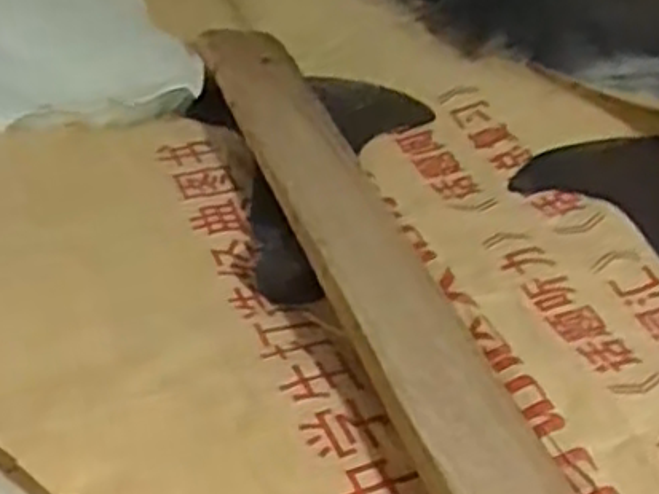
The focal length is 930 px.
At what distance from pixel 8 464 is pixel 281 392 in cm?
10.2

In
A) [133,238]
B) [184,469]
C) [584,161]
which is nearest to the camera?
[184,469]

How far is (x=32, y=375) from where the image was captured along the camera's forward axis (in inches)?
13.66

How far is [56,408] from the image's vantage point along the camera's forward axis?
0.337 metres

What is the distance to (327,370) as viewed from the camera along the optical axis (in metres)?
0.354

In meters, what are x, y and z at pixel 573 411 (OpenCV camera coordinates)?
(0.090, 0.061, 0.338)

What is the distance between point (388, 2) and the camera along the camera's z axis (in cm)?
55.9

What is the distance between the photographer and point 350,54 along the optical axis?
1.765 feet

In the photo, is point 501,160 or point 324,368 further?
point 501,160

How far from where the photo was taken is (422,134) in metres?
0.479

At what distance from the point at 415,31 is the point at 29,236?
25.5 centimetres

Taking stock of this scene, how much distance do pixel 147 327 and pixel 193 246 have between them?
60 millimetres

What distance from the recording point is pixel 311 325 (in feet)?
1.234

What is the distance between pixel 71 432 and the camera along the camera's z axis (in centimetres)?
33.0

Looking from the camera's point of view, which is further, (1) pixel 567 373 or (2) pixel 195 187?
(2) pixel 195 187

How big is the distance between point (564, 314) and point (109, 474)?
7.57 inches

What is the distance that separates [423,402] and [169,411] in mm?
94

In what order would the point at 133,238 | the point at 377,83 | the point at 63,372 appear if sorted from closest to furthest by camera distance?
1. the point at 63,372
2. the point at 133,238
3. the point at 377,83

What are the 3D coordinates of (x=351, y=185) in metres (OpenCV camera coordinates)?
(0.010, -0.028, 0.430)

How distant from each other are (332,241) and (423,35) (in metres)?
0.201

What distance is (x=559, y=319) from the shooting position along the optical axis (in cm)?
38.0

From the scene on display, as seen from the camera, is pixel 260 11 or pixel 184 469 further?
pixel 260 11

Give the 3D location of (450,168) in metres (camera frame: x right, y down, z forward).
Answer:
(0.059, -0.038, 0.461)
